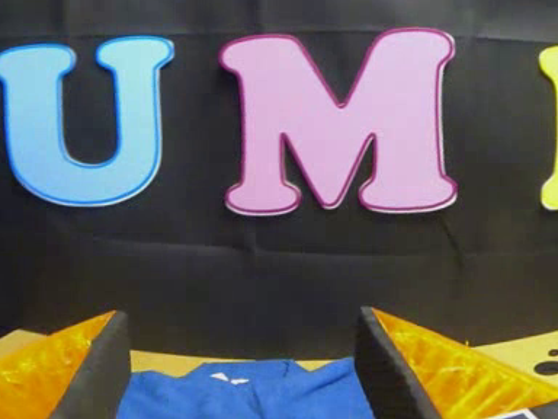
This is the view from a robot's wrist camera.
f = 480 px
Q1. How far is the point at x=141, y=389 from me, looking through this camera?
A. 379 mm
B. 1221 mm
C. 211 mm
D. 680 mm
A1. D.

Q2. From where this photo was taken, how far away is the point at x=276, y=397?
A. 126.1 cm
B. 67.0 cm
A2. B.

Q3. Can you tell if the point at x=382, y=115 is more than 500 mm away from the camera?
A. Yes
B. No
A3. A.

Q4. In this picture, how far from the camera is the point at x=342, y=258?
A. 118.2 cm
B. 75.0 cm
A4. B.

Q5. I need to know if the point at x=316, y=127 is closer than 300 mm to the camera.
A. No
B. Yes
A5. A.

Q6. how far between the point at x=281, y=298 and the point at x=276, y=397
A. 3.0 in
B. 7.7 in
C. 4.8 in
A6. B.

